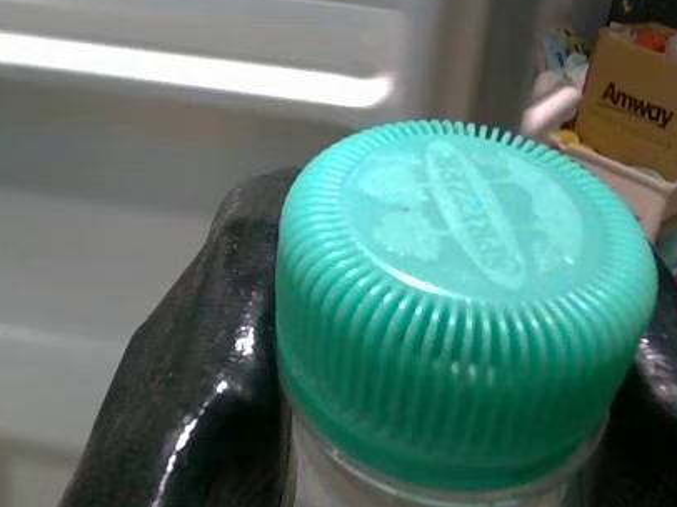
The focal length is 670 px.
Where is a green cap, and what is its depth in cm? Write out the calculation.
Position in the image: (467, 281)
Opposite edges: (277, 306), (652, 306)
Size in pixels = 652 - 277 = 375 px
True size: about 3.5 cm
Depth = focal length * true size / size in pixels = 670 * 3.5 / 375 = 6.3 cm
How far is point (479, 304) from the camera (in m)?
0.055
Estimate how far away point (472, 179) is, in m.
0.067
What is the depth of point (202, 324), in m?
0.062
